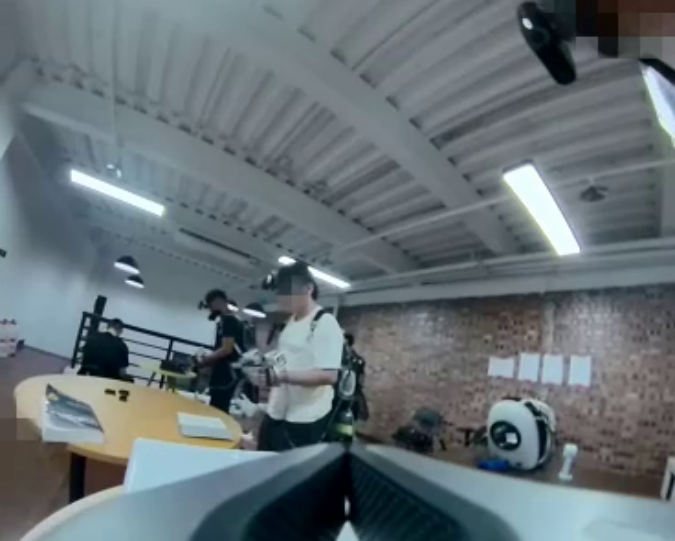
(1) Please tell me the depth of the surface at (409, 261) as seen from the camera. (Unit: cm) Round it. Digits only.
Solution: 401
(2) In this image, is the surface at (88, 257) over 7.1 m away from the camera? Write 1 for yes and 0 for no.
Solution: 0
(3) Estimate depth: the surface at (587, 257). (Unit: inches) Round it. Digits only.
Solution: 83
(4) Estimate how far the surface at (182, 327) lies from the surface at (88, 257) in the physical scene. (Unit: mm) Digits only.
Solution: 2037
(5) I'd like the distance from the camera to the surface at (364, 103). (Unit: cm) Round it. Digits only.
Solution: 166
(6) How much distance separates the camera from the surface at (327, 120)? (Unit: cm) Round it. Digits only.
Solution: 210
